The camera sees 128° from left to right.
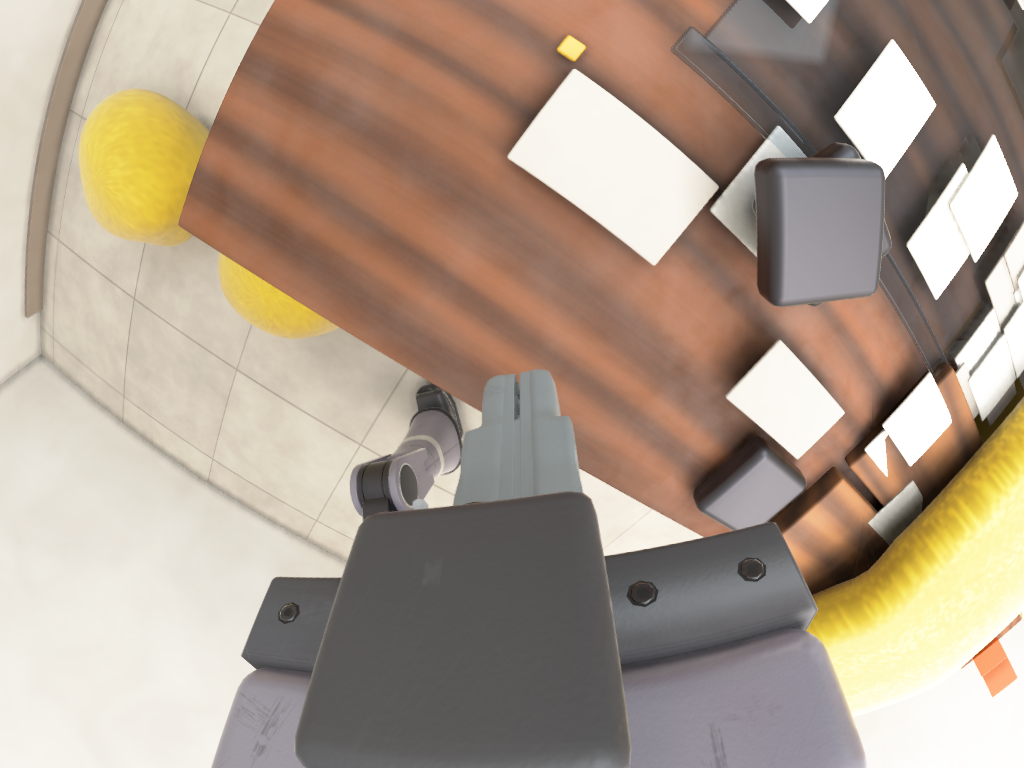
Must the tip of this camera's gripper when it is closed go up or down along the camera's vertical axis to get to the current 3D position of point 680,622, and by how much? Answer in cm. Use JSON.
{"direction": "down", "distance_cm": 2.6}

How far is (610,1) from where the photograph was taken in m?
0.181

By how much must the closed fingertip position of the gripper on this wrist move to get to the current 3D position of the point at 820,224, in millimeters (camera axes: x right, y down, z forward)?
(143, -84, 17)

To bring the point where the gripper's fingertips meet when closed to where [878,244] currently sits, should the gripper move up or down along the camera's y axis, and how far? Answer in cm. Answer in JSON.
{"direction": "up", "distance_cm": 8.0}

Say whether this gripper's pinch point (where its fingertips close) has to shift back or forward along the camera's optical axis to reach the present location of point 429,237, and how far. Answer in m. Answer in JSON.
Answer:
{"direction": "forward", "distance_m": 0.095}

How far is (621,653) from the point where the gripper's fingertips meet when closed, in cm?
10.8

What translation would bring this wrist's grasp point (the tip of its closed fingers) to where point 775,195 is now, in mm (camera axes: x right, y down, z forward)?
(116, -94, 16)

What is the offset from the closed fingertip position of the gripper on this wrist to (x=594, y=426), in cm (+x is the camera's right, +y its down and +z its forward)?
(5.3, 2.2, 15.8)

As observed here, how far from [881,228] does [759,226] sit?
7.1cm

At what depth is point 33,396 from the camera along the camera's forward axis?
42.75 inches

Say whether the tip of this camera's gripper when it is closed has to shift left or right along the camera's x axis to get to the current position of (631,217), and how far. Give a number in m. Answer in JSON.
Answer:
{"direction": "right", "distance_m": 0.059}

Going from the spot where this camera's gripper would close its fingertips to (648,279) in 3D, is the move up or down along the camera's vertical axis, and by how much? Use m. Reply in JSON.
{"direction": "up", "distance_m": 0.070}

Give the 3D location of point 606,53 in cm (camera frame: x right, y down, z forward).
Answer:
(5.0, -17.6, 19.7)

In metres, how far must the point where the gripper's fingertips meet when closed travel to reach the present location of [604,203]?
0.128

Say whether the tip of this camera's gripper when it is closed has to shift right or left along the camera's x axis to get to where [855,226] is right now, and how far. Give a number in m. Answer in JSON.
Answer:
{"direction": "right", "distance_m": 0.165}

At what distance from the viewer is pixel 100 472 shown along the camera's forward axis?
3.796ft

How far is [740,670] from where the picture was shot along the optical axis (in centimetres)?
4.7

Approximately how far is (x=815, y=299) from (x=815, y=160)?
0.231 ft

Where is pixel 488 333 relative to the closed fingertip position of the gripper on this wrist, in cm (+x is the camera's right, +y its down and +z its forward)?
(-1.9, -3.9, 12.5)

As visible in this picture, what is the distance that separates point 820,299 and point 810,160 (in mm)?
71
